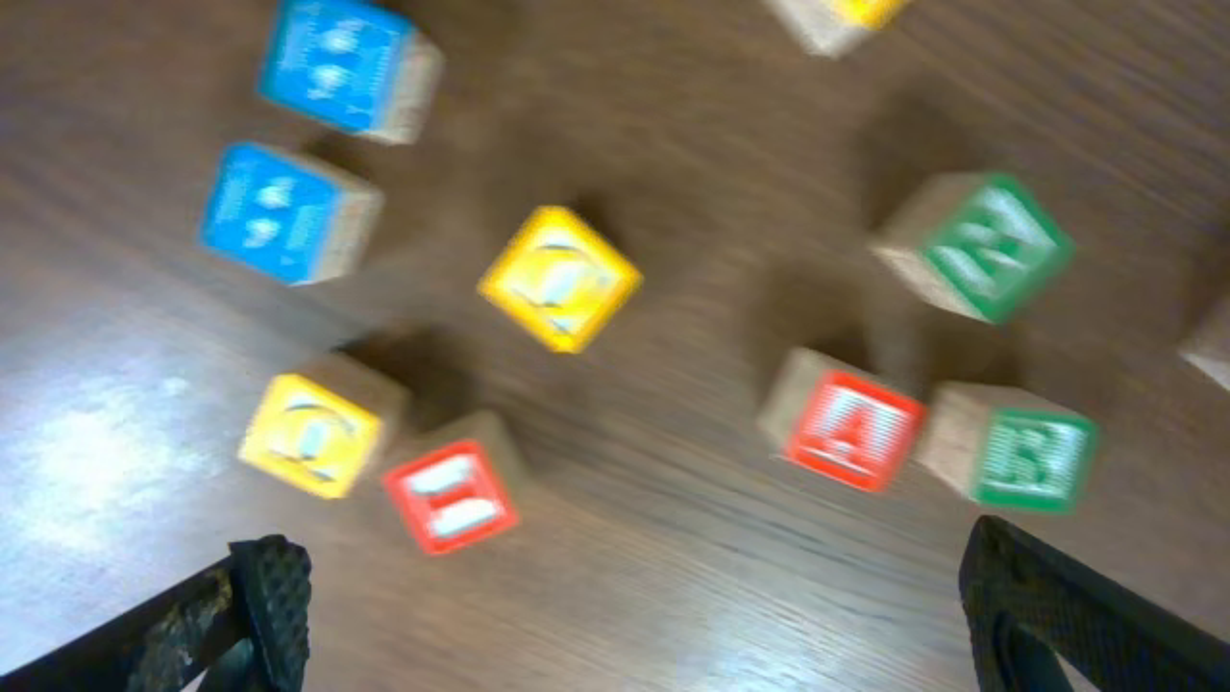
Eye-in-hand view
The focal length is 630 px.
Suppose the blue-edged cube @ (293,212) gets flicked horizontally so it leaves the picture as soon as possible. Does it go right or left? left
Using only one horizontal arrow key, which one, left or right, walks a crosshair from the blue-edged cube @ (293,212) onto the block @ (562,279)? right
